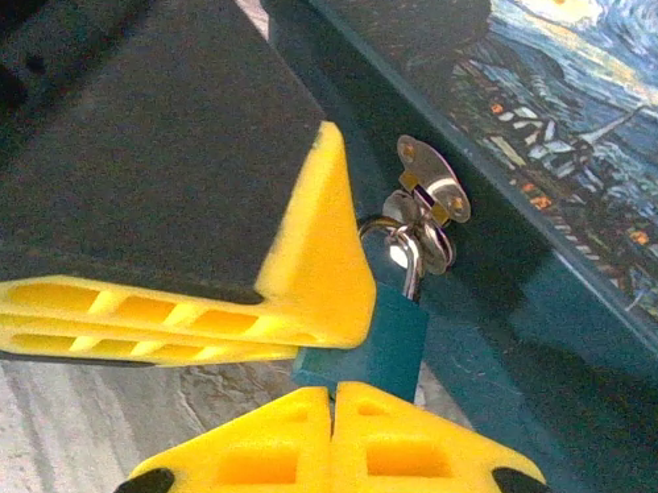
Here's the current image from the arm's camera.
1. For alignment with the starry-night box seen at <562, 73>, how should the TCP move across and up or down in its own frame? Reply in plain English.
To center the starry-night box seen at <562, 73> on the tool axis, the gripper moves 5.1 centimeters right and 5.3 centimeters up.
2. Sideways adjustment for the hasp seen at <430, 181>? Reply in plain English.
The TCP must translate sideways to align with the hasp seen at <430, 181>, by 2.0 centimeters right.
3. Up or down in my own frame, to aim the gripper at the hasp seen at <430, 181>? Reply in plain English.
To aim directly at the hasp seen at <430, 181>, the end effector must shift, in its own frame, up.
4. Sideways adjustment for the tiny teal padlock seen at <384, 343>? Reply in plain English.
The TCP must translate sideways to align with the tiny teal padlock seen at <384, 343>, by 1.1 centimeters right.
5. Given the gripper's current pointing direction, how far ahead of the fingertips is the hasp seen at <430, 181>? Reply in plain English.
Along where the gripper points, the separation between its tips and the hasp seen at <430, 181> is 2.7 centimeters.
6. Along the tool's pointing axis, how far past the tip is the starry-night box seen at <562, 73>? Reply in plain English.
Along the tool axis, the starry-night box seen at <562, 73> sits beyond the tool tip by 4.6 centimeters.
